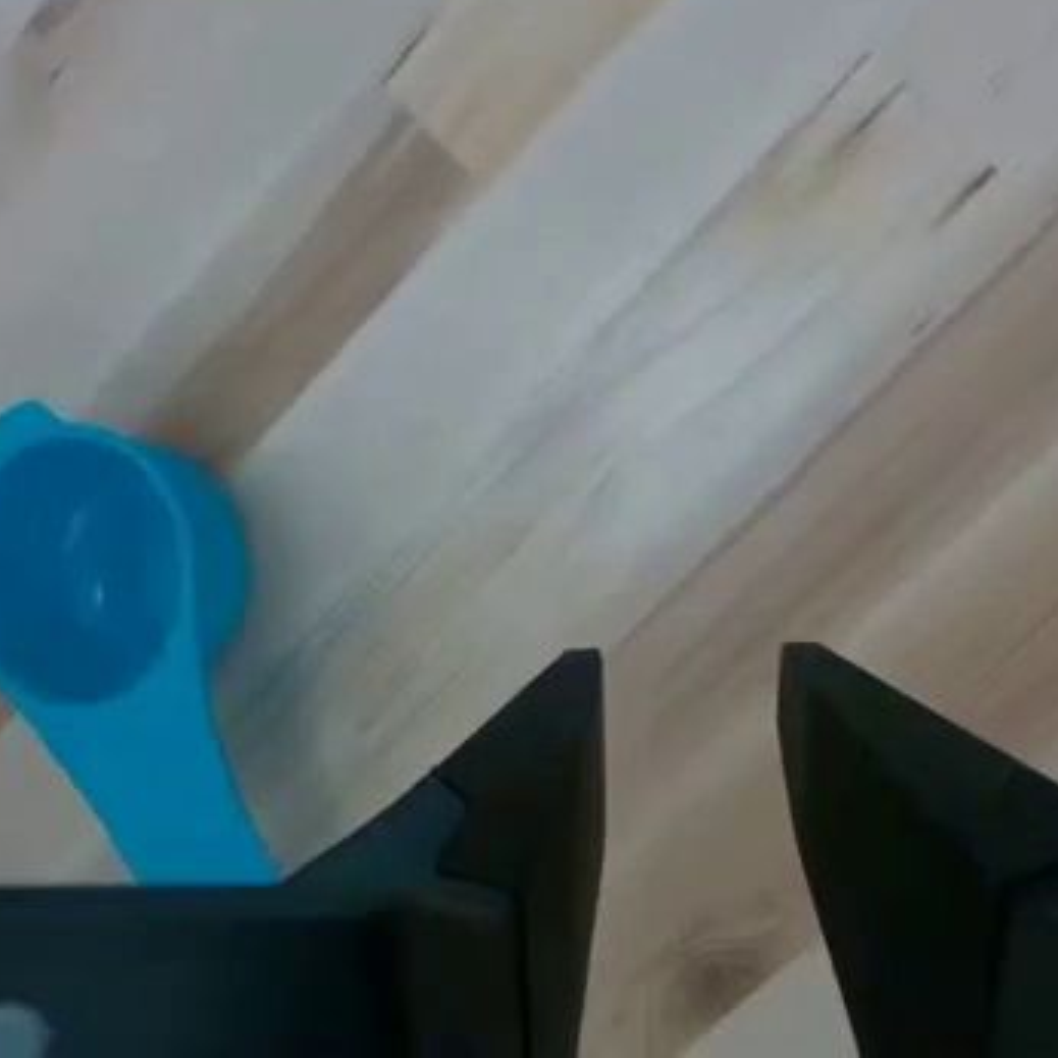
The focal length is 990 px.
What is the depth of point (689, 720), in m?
0.223
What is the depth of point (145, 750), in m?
0.218
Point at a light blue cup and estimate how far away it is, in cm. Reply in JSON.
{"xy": [84, 582], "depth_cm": 25.4}
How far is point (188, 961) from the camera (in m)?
0.035
